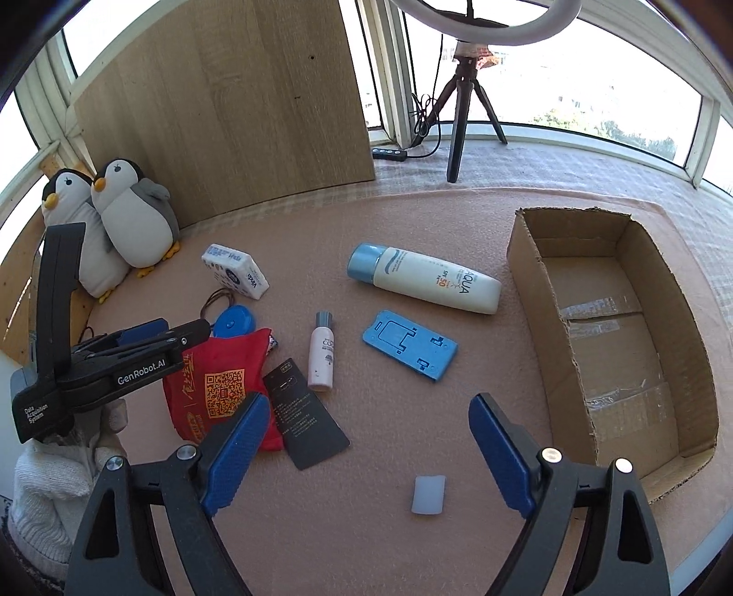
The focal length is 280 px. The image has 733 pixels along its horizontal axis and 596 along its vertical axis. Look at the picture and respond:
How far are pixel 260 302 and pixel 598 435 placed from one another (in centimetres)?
35.2

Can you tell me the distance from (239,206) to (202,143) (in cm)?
13.2

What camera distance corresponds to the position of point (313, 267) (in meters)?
0.31

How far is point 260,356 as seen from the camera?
212 millimetres

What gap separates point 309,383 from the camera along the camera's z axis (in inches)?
8.61

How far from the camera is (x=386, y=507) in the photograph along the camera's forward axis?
17.3cm

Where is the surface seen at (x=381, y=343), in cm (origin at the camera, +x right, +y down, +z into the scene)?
(1.1, 2.1, 23.9)

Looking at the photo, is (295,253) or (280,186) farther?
(280,186)

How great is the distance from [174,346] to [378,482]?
169 millimetres

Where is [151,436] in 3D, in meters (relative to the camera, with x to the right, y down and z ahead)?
(-0.245, 0.134, 0.229)

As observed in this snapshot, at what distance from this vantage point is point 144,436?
0.755 ft

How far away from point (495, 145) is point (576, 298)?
34.7 cm

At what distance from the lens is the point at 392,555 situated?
15.1 cm

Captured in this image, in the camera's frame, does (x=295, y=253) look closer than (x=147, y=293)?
Yes

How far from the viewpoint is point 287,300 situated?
0.950ft

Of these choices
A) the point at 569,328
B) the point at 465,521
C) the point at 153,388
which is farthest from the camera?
the point at 153,388

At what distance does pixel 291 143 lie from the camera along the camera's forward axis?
0.34 meters
